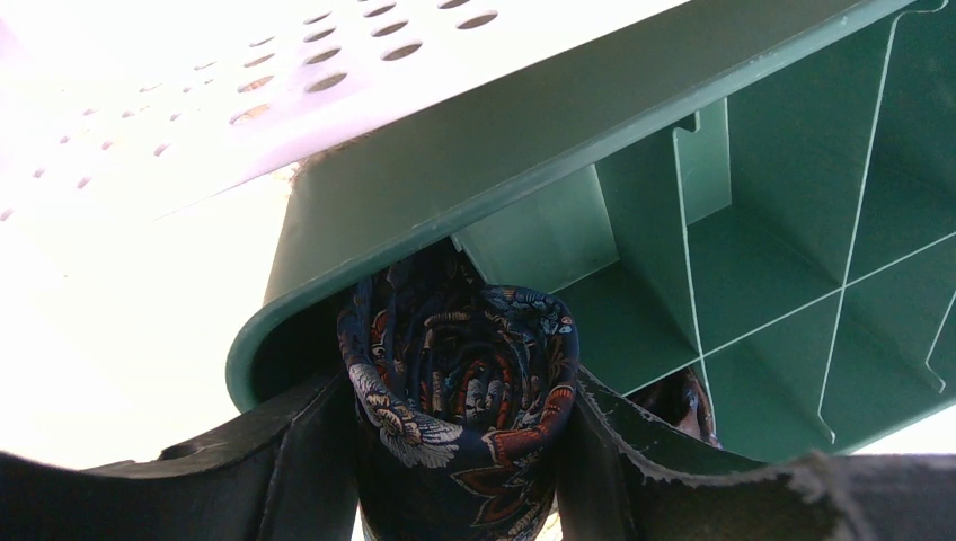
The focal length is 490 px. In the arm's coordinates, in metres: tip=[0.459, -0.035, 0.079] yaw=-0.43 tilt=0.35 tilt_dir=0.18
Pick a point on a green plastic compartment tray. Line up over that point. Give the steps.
Green plastic compartment tray: at (695, 177)
Spot straight below the gripper: (460, 352)
Offset right in the picture ≈ 0.120 m
Offset up in the picture ≈ 0.017 m
Picture right, in the arm's axes = (cos(yaw), sin(yaw)) = (cos(-0.43), sin(-0.43)) = (0.909, -0.417)
Picture up, in the arm's axes = (-sin(yaw), cos(yaw)) = (0.417, 0.909)
Move = offset right × picture right + offset up × picture up = 0.120 × (0.909, -0.417) + 0.017 × (0.417, 0.909) = (0.116, -0.035) m
Goal = tip + move = (0.459, -0.035) + (0.116, -0.035) = (0.575, -0.070) m
Length of the move = √(0.116² + (-0.035)²) = 0.121 m
Lined up before the move (within 0.02 m)? 0.121 ≥ 0.02, so no
